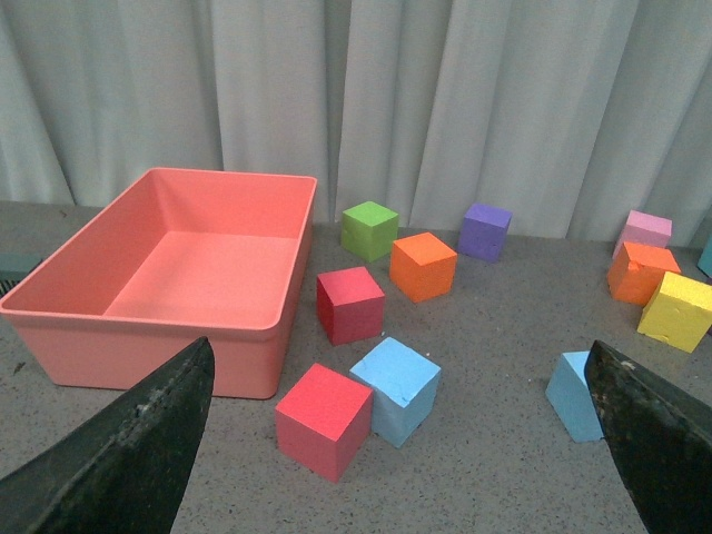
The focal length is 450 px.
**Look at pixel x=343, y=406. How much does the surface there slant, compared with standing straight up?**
Around 89°.

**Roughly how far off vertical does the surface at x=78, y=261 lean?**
Around 1°.

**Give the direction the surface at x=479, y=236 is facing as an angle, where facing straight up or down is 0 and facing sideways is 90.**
Around 89°.

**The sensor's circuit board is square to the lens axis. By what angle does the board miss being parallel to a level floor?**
Around 57°.

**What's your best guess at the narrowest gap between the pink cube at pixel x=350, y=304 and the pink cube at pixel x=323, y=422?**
Around 9.0 cm.

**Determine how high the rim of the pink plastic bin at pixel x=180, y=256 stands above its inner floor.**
Around 10.1 cm.

